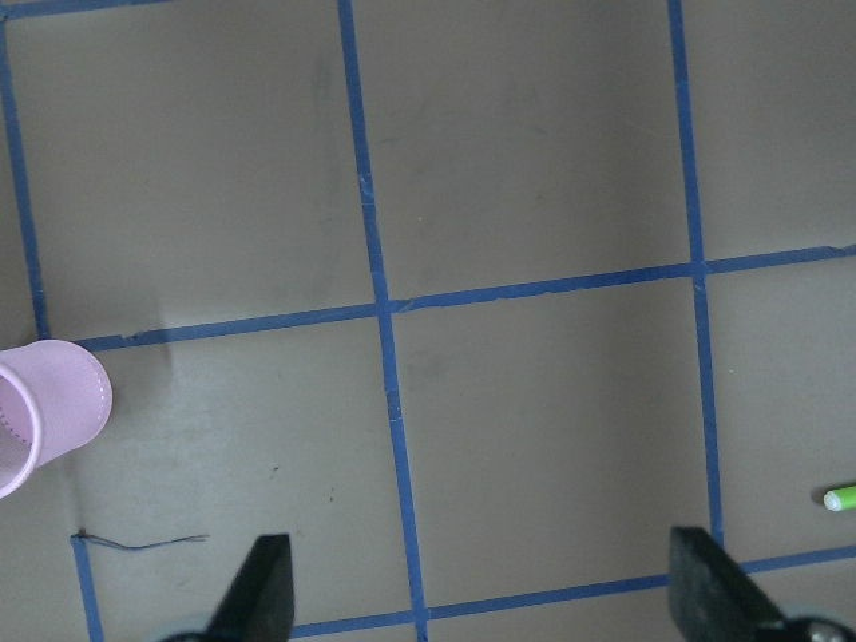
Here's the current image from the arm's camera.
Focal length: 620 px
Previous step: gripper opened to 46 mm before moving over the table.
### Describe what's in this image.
A wrist or gripper camera looks down at a grey surface marked with a blue tape grid, with a pink cup on its side at the left, a green object with a pale end at the right edge, and dark gripper fingers at the bottom.

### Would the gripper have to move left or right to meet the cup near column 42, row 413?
left

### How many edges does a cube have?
A cube has 12 edges.

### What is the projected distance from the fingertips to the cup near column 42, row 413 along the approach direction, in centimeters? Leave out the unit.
20.3

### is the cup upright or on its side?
on its side

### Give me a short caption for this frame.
Gripper view over a taped grid

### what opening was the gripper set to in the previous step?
46 mm

